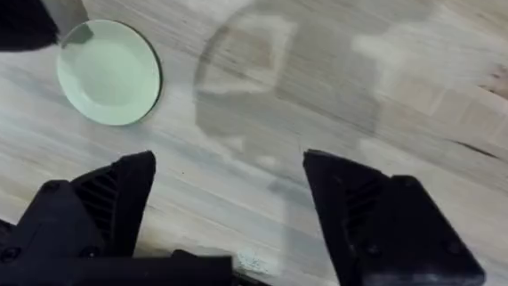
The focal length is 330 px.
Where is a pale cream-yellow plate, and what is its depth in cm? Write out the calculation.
Pixel: (109, 76)
Edge pixels: (69, 32), (148, 111)
Size in pixels = √((148 - 69)² + (111 - 32)²) = 112 px
Actual size ≈ 11.8 cm
Distance = focal length × actual size / size in pixels = 330 × 11.8 / 112 = 34.8 cm
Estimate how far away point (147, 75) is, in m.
0.353
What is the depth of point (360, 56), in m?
0.332
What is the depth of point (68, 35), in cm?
35.1
